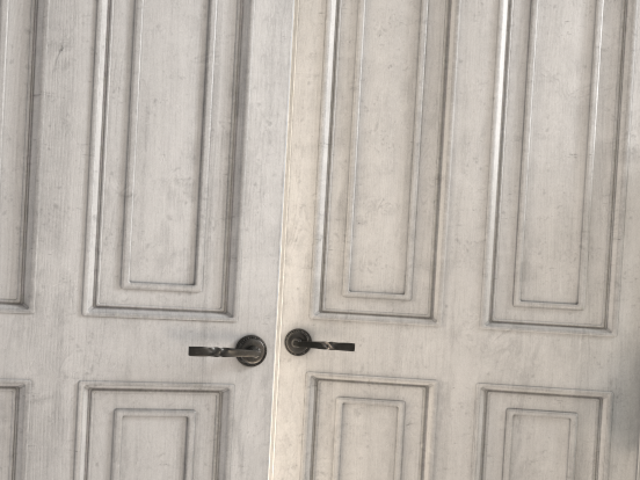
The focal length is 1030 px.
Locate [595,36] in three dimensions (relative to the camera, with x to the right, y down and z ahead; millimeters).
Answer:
(777, -572, 2954)

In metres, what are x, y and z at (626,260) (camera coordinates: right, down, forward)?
(0.86, 0.06, 2.91)

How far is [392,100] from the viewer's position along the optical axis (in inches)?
119

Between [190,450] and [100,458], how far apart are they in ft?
0.72

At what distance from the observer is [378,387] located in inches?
117

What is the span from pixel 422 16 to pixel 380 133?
35cm

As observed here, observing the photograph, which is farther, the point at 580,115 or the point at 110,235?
the point at 580,115

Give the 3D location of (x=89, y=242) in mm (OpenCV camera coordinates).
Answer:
(-547, 7, 2439)

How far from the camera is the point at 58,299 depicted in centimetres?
242

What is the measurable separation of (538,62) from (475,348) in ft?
2.74

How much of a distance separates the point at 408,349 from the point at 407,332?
0.05 metres

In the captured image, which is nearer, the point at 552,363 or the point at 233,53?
the point at 233,53

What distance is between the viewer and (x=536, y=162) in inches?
117

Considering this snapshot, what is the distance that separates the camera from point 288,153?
304 centimetres

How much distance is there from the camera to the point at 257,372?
2.57 m

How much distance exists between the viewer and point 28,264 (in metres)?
2.41

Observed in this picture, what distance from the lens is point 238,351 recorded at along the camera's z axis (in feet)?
8.10

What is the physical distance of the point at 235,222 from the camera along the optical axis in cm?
256

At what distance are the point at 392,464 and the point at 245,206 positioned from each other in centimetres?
93

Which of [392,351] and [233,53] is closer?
[233,53]

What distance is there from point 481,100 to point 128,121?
1041mm
